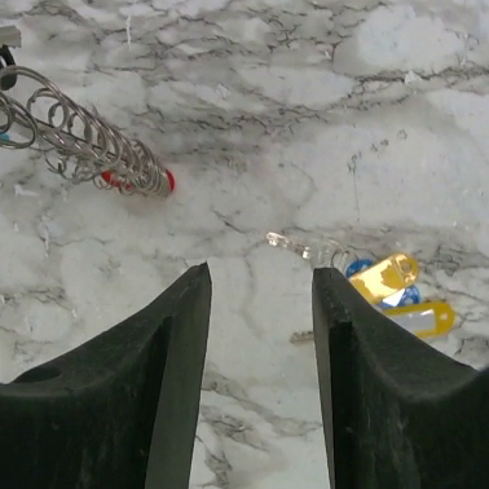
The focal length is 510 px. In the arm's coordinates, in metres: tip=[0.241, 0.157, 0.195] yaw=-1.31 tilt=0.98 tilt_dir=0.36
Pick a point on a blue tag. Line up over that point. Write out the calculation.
Blue tag: pixel (361, 263)
Spot straight below the gripper: (312, 266)
Offset right in the image ≈ 0.032 m
Offset up in the image ≈ 0.002 m
Image right, in the arm's axes = (cos(yaw), sin(yaw)) = (cos(-1.31), sin(-1.31)) = (0.258, -0.966)
Image up, in the arm's axes = (-sin(yaw), cos(yaw)) = (0.966, 0.258)
Move = offset right × image right + offset up × image up = 0.032 × (0.258, -0.966) + 0.002 × (0.966, 0.258) = (0.010, -0.030) m
Target = tip + move = (0.241, 0.157) + (0.010, -0.030) = (0.251, 0.127) m
Distance to move = √(0.010² + (-0.030)²) = 0.032 m
Already lined up (within 0.02 m)? 0.032 ≥ 0.02, so no
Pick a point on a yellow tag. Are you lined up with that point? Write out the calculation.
Yellow tag: pixel (395, 272)
Spot straight below the gripper: (312, 266)
Offset right in the image ≈ 0.052 m
Offset up in the image ≈ -0.004 m
Image right, in the arm's axes = (cos(yaw), sin(yaw)) = (cos(-1.31), sin(-1.31)) = (0.258, -0.966)
Image up, in the arm's axes = (-sin(yaw), cos(yaw)) = (0.966, 0.258)
Move = offset right × image right + offset up × image up = 0.052 × (0.258, -0.966) + (-0.004) × (0.966, 0.258) = (0.010, -0.051) m
Target = tip + move = (0.241, 0.157) + (0.010, -0.051) = (0.251, 0.106) m
Distance to move = √(0.010² + (-0.051)²) = 0.052 m
Lined up (within 0.02 m)? 0.052 ≥ 0.02, so no
